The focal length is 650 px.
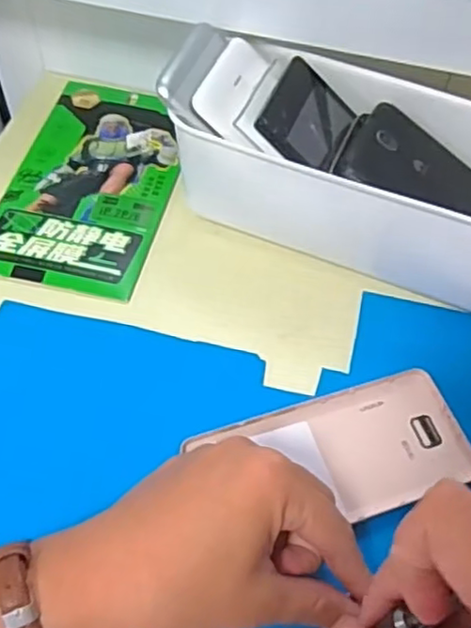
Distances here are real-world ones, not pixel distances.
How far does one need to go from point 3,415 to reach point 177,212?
0.580 feet

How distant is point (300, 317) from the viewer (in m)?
0.399

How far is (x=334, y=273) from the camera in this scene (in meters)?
0.418

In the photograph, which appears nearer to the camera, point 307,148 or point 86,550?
point 86,550

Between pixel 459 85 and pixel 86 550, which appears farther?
pixel 459 85

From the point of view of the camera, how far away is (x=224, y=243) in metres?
0.431

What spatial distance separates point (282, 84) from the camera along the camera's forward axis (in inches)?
15.74

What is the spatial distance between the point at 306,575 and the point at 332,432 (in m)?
0.091

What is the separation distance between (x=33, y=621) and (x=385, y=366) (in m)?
0.239

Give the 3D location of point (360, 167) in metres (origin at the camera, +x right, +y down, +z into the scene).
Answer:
(0.072, -0.083, 0.382)

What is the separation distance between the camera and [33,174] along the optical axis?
46.0cm

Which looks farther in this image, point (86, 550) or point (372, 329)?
point (372, 329)

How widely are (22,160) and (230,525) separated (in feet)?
1.076

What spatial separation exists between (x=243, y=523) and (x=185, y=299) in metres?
0.188

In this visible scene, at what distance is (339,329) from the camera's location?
0.394 m

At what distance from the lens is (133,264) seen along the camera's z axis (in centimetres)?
41.9

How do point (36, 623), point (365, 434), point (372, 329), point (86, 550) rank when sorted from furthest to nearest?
point (372, 329) → point (365, 434) → point (86, 550) → point (36, 623)

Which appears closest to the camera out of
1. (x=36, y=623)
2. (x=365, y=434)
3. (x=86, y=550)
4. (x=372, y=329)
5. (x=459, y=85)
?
(x=36, y=623)

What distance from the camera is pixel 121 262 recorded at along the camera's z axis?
41.8 centimetres

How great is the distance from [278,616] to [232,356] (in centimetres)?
16.2

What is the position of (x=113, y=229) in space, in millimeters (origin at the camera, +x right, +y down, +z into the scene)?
(-80, -54, 433)

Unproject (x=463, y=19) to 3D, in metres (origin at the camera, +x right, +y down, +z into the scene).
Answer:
(0.147, -0.189, 0.439)

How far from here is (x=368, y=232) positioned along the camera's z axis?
0.403 metres
